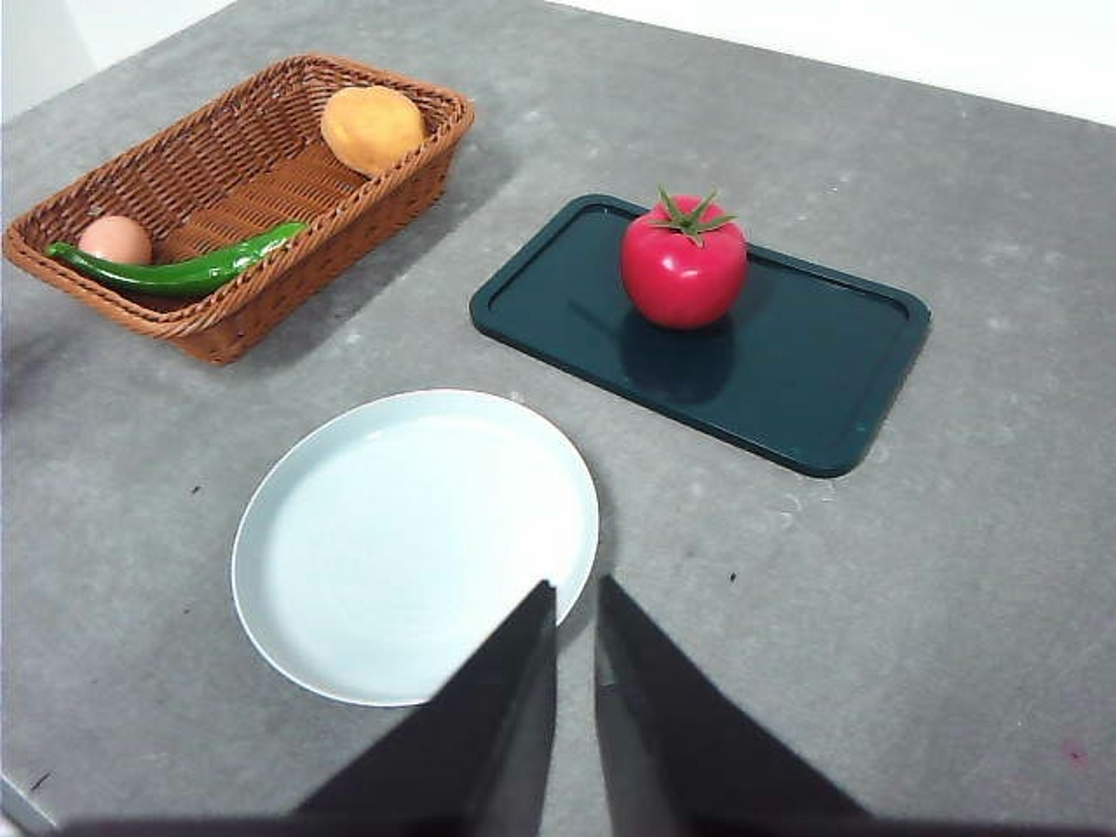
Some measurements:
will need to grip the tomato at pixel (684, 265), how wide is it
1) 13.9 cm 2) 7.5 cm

2) 7.5 cm

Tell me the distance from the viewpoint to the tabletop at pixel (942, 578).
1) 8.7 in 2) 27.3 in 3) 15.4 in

3) 15.4 in

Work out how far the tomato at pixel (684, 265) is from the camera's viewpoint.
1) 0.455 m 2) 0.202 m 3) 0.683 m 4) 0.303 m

1) 0.455 m

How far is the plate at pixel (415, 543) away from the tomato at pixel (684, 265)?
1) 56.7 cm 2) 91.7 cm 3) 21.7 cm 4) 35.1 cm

3) 21.7 cm

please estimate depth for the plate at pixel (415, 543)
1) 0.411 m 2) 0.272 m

1) 0.411 m

